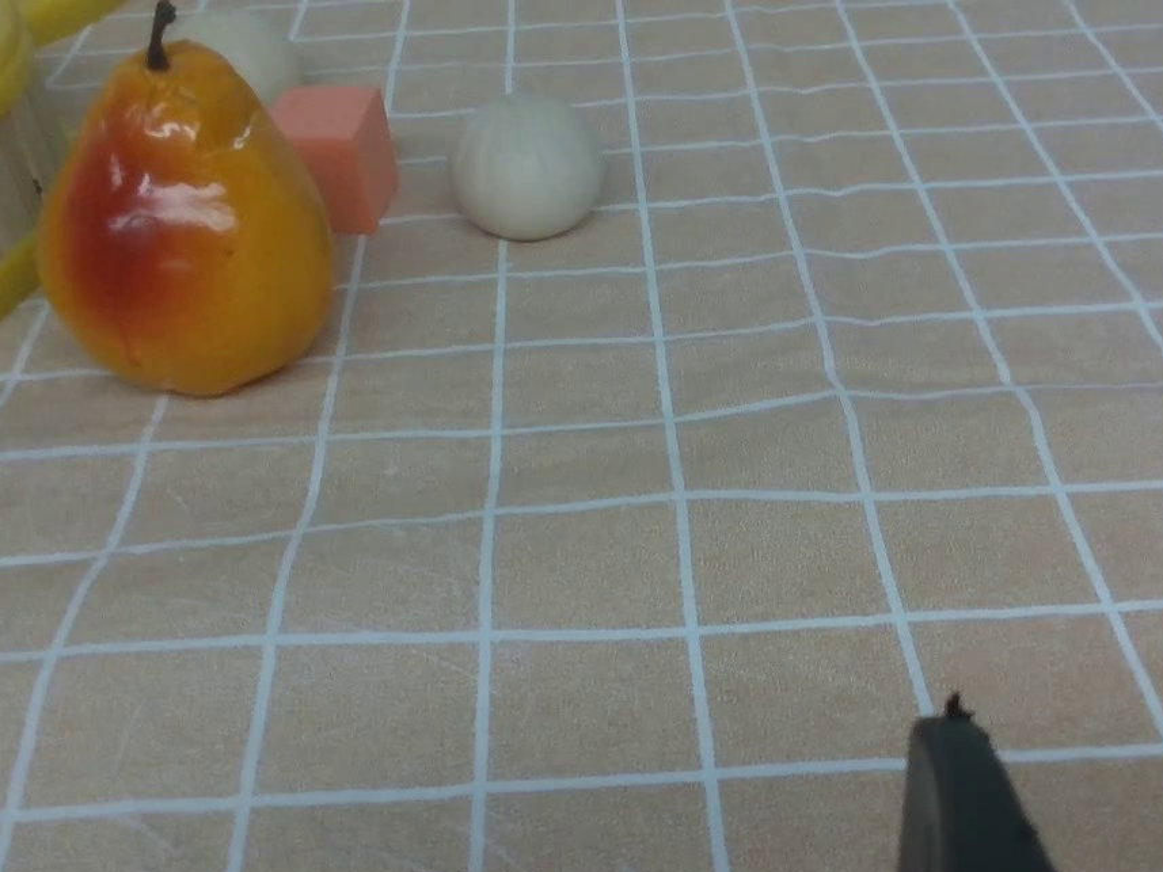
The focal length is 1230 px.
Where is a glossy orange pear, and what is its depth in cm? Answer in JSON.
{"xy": [186, 242], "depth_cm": 32.2}
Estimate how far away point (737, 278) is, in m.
0.39
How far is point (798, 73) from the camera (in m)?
0.50
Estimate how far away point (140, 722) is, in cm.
27.8
